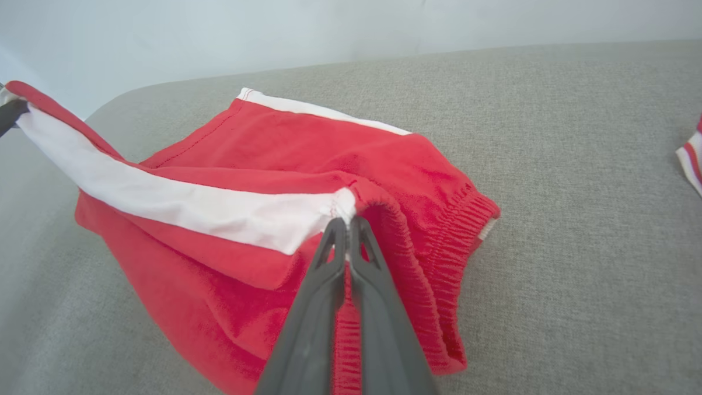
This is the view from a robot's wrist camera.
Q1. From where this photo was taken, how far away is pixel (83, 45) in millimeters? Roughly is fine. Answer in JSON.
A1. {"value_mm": 635}

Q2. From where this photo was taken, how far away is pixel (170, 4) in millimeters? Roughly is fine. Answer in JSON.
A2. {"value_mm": 509}

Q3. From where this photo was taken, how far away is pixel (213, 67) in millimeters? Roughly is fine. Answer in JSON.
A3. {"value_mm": 592}

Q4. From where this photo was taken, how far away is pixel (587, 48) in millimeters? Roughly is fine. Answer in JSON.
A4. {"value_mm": 254}

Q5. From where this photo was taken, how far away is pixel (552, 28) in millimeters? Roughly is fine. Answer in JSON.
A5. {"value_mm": 381}

